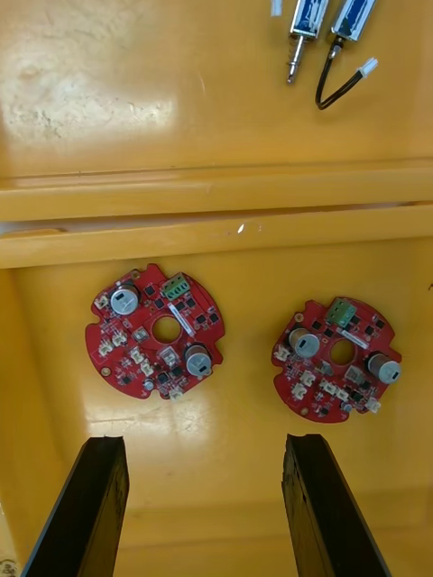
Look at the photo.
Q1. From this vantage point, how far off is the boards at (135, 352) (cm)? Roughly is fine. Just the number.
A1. 24

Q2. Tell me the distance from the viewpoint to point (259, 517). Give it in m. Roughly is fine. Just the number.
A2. 0.30

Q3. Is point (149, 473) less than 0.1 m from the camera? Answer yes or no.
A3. no

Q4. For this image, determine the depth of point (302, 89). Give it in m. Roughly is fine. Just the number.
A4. 0.21

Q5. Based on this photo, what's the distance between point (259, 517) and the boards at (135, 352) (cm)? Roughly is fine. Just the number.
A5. 19

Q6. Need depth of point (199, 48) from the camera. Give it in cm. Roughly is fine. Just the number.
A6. 20

